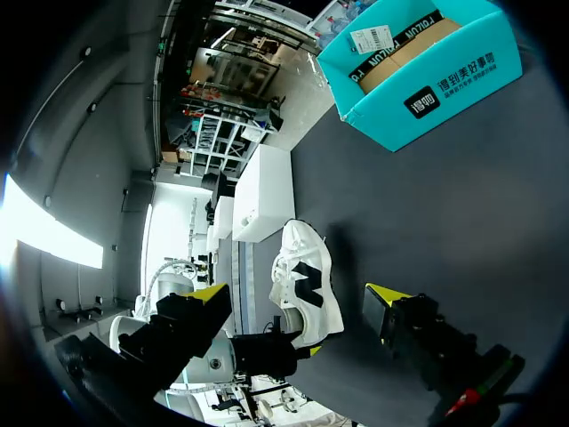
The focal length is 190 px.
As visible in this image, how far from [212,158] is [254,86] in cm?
224.7

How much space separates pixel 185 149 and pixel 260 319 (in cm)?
387.5

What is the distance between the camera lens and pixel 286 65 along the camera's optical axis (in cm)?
334.1

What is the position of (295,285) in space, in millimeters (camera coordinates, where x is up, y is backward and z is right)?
(-130, -352, -5)

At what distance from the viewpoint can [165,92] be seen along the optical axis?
8.822 feet

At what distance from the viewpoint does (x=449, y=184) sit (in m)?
0.236

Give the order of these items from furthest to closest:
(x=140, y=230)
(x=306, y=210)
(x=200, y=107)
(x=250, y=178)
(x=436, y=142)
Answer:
(x=140, y=230) → (x=200, y=107) → (x=250, y=178) → (x=306, y=210) → (x=436, y=142)

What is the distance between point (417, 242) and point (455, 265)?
8.7 centimetres

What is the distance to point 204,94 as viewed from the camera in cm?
244.2

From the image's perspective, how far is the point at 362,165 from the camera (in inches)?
16.54

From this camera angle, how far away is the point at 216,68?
3.232 metres

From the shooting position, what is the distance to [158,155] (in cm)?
385.0

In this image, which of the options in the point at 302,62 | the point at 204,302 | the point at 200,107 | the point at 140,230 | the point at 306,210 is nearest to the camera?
the point at 204,302

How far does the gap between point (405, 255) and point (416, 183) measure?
13.6cm

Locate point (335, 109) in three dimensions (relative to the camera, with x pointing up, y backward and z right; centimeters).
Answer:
(35.4, -52.5, 12.2)

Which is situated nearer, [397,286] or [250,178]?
[397,286]

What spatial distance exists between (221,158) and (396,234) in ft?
15.471

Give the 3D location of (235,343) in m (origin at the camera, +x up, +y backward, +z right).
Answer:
(-0.196, -0.234, -0.099)

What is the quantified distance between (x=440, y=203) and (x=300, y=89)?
3.157m

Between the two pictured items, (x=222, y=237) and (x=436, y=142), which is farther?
(x=222, y=237)

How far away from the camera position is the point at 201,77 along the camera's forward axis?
324.6cm

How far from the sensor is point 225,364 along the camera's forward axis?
0.191 m

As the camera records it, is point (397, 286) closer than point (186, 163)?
Yes
